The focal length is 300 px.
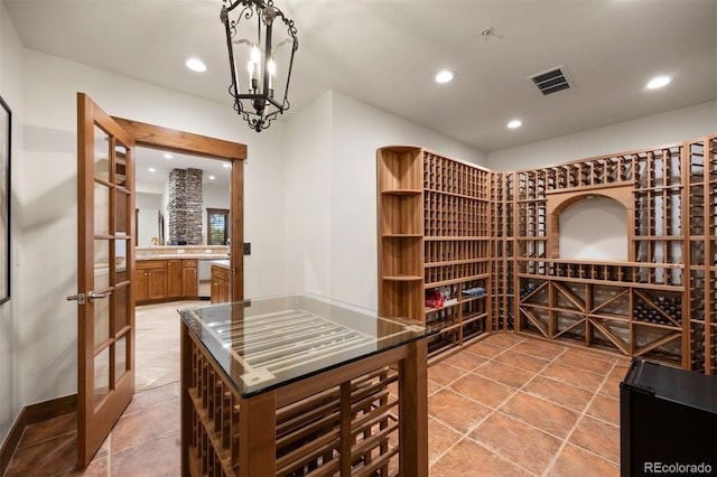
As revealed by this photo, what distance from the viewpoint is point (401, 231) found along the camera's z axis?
3.23 meters

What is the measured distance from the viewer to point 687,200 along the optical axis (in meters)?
2.87

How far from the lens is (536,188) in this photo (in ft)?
13.0

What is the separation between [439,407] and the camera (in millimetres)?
2307

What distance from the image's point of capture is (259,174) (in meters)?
3.16

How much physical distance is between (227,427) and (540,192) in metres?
4.24

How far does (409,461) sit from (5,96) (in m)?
3.03

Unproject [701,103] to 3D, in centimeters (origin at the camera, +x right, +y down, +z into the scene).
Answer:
(355, -140, 305)

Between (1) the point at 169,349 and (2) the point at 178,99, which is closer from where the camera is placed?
(2) the point at 178,99

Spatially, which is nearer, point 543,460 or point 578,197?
point 543,460

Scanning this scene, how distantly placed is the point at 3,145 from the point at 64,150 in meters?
0.43

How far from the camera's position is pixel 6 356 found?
5.95 feet

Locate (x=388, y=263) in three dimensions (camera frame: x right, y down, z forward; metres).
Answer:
(0.32, 0.27, 3.16)

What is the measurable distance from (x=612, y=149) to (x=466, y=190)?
181 cm

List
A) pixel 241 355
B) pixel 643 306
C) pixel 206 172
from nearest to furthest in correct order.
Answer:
pixel 241 355 < pixel 643 306 < pixel 206 172

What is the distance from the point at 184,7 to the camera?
5.78 ft

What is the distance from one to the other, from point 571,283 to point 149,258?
23.4 feet

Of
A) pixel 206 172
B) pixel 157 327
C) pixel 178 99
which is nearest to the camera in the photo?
pixel 178 99

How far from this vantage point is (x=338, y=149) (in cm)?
279

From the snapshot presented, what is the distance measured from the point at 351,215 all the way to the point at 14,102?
2.47 meters

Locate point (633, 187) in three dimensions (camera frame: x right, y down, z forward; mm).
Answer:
(2951, -547, 3168)

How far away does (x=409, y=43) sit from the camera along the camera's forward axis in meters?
2.11
